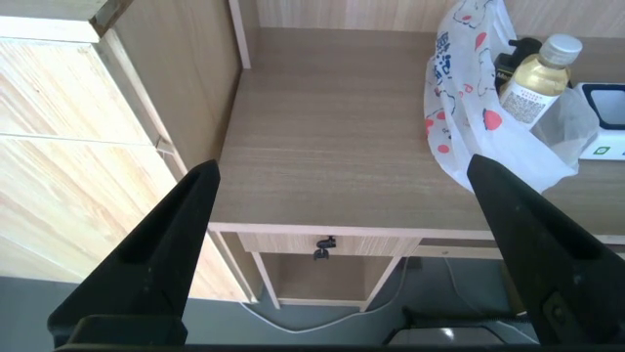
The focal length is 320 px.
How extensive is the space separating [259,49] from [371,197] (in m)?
0.396

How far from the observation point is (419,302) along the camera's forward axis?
1080mm

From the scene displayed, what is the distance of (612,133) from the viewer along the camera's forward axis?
47.3 cm

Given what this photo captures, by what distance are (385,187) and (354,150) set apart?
0.080 meters

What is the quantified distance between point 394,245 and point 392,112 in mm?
227

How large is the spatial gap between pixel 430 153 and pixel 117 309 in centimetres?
50.8

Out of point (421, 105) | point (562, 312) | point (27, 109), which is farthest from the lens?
point (421, 105)

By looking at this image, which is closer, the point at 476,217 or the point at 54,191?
the point at 476,217

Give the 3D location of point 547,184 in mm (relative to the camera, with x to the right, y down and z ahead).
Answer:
(316, -1, 423)

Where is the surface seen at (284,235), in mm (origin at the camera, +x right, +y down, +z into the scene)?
(-36, 77, 494)

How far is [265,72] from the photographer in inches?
24.25

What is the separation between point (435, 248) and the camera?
1.780 ft

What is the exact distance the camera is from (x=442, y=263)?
3.772ft

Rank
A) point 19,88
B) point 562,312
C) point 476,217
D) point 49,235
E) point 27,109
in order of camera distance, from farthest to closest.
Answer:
1. point 49,235
2. point 476,217
3. point 27,109
4. point 19,88
5. point 562,312

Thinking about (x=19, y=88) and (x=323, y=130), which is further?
(x=323, y=130)

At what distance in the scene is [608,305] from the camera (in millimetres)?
70

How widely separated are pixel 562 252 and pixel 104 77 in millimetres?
345

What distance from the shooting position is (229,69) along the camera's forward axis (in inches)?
22.42

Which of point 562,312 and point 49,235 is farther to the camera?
point 49,235

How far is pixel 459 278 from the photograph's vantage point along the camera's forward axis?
3.686 feet

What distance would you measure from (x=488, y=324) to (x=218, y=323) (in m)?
0.882

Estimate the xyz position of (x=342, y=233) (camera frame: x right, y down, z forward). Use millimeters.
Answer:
(47, 68, 453)

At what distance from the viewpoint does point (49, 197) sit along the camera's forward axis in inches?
20.31
